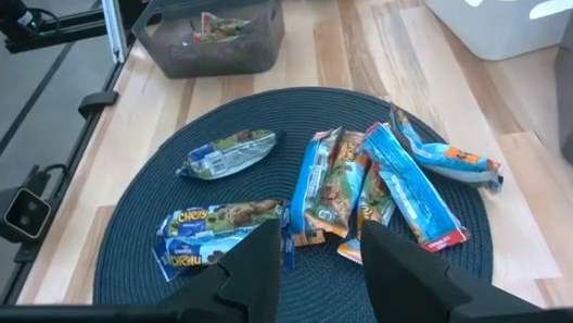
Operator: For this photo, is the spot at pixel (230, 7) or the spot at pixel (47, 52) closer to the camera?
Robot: The spot at pixel (230, 7)
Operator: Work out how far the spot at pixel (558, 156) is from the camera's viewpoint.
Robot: Around 332mm
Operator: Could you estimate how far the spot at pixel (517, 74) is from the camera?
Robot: Around 407mm
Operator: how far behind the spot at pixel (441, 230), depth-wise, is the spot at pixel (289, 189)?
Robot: Around 74mm
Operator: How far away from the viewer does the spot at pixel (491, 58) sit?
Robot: Around 426mm
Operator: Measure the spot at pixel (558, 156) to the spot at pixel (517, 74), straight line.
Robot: Around 122mm
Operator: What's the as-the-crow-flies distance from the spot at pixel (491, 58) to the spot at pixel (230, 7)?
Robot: Around 386mm
